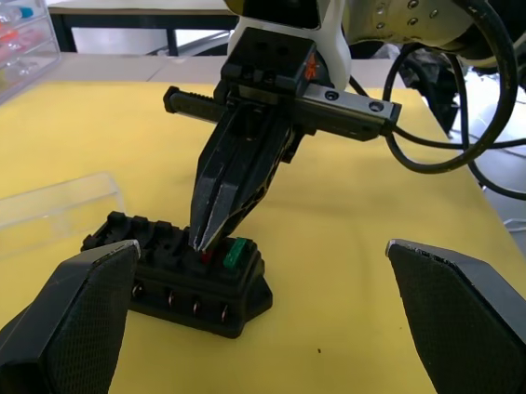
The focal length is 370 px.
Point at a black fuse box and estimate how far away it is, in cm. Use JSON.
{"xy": [212, 292], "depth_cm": 16.2}
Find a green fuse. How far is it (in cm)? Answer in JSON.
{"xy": [231, 260], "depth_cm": 16.7}
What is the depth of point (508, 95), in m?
0.147
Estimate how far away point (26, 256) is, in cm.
22.2
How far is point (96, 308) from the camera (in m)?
0.074
